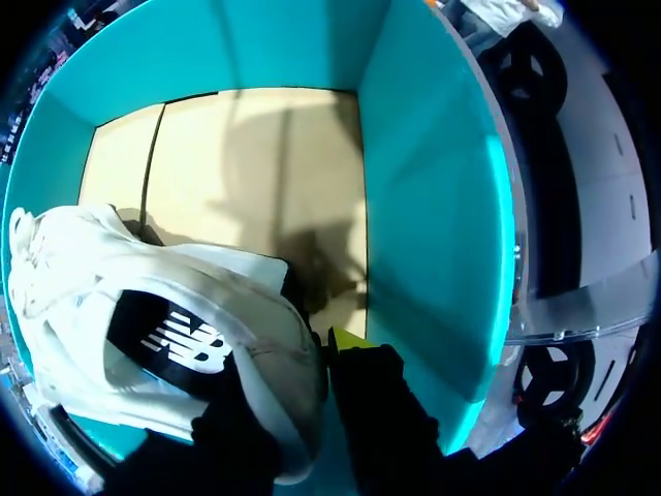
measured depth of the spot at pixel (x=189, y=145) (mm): 165
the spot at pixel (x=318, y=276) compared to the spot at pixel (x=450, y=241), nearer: spot at pixel (x=450, y=241)
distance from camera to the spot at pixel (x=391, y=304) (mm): 136
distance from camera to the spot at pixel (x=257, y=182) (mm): 175
